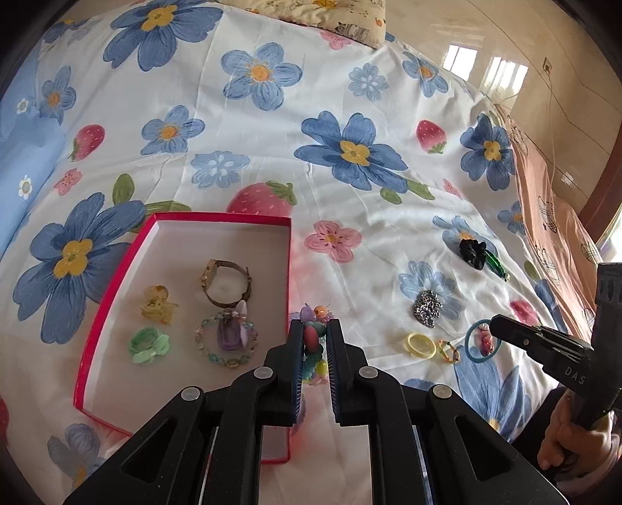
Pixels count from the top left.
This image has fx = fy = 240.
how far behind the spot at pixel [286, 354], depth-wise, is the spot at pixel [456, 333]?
Roughly 17.9 centimeters farther from the camera.
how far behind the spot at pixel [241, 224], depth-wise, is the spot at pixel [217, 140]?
Roughly 9.9 centimeters farther from the camera.
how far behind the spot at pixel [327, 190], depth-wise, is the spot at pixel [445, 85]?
Roughly 8.2 centimeters farther from the camera.
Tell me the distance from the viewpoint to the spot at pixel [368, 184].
The camera is 47.7 centimeters from the spot at pixel [368, 184].
